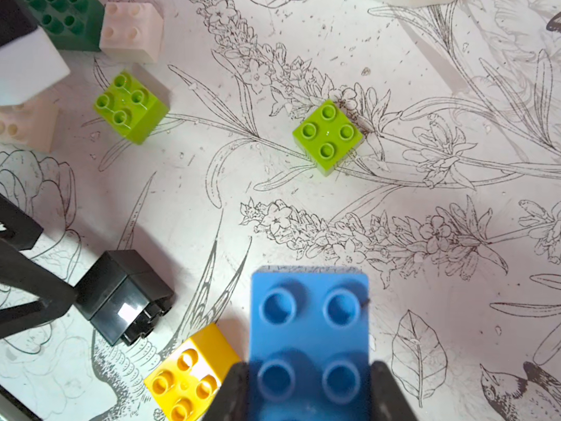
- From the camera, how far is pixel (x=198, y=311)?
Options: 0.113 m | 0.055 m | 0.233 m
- 0.233 m
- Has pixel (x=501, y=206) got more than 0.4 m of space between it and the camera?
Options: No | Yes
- No
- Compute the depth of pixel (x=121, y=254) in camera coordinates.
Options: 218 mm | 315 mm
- 218 mm
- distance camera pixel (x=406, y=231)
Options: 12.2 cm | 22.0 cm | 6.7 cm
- 22.0 cm
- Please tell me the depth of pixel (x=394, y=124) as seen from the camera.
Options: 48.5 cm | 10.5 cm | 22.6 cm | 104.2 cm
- 22.6 cm
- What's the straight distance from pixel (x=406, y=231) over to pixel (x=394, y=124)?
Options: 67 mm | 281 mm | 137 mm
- 67 mm
